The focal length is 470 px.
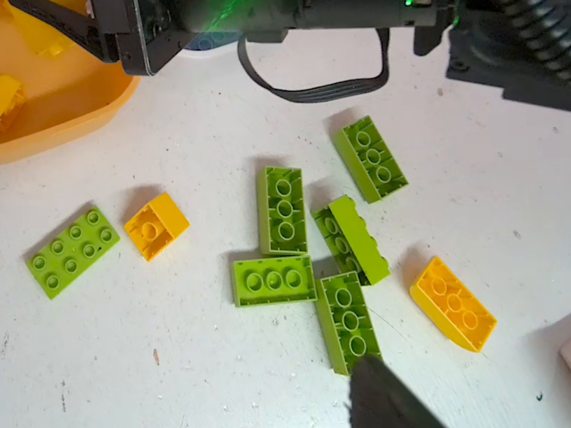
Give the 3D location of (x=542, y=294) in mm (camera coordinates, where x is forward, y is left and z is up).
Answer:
(498, -211, -58)

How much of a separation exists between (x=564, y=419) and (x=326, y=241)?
0.742ft

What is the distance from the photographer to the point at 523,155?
52.8 cm

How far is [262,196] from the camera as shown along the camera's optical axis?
388mm

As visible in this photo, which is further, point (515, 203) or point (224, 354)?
point (515, 203)

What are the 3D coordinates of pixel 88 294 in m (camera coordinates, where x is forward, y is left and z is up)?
(0.336, 0.144, -0.056)

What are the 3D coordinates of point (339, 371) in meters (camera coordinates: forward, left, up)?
(0.391, -0.033, -0.104)

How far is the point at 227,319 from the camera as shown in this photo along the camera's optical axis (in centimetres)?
37.6

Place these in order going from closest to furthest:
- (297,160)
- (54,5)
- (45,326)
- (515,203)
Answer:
1. (54,5)
2. (45,326)
3. (297,160)
4. (515,203)

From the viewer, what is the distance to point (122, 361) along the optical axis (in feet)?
1.112

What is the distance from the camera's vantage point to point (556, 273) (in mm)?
510

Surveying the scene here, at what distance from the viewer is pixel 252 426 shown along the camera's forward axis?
37.1 centimetres

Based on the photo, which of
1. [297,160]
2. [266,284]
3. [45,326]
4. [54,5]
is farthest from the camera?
[297,160]

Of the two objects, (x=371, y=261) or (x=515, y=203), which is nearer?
(x=371, y=261)

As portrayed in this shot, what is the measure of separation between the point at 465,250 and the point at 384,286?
0.289ft

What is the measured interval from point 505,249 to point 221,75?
0.290 meters

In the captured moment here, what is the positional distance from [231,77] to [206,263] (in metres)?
0.157

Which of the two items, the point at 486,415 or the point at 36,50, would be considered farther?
the point at 486,415

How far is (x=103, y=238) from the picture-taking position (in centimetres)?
33.4

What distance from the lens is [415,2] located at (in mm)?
172

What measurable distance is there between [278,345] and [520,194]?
276 mm

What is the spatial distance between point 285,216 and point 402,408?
1.002ft

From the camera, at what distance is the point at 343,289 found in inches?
15.61
